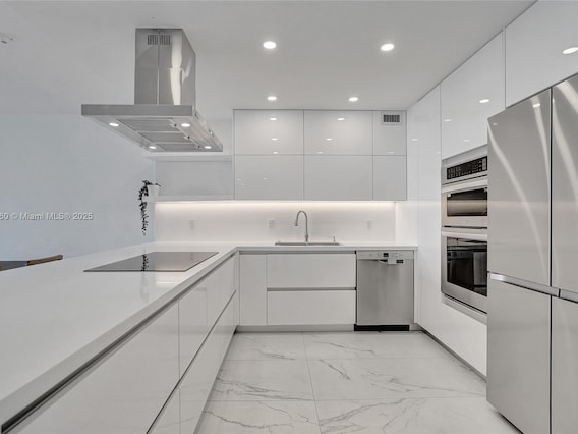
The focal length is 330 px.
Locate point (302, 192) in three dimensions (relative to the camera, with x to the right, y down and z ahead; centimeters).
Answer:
(16, -28, 376)

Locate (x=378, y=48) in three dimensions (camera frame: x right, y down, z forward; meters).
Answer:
(0.65, -1.22, 2.40)

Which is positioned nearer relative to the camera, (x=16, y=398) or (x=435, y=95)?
(x=16, y=398)

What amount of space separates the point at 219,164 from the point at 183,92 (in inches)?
72.4

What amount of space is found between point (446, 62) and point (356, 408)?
8.53ft

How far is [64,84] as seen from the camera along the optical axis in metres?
3.05

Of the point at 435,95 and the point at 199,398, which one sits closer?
the point at 199,398

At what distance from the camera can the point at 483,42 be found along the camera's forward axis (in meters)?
2.30

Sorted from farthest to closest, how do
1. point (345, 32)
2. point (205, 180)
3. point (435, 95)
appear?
point (205, 180) > point (435, 95) > point (345, 32)

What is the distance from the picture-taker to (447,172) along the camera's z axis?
9.24 feet

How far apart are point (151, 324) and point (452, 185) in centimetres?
249

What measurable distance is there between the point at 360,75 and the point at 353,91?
342mm

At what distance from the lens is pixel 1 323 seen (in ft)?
2.68

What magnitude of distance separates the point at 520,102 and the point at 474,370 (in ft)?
6.35

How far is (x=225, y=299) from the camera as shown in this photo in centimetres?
263

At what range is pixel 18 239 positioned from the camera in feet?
13.7

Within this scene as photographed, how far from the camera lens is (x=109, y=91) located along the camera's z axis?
317 cm

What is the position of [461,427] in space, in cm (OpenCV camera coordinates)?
(98, 120, 189)

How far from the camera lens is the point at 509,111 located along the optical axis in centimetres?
180

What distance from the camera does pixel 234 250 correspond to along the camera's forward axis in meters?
3.21

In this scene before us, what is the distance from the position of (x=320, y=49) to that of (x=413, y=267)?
2.34 meters

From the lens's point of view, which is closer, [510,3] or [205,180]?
[510,3]

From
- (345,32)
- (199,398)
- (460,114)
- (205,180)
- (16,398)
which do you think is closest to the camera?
(16,398)
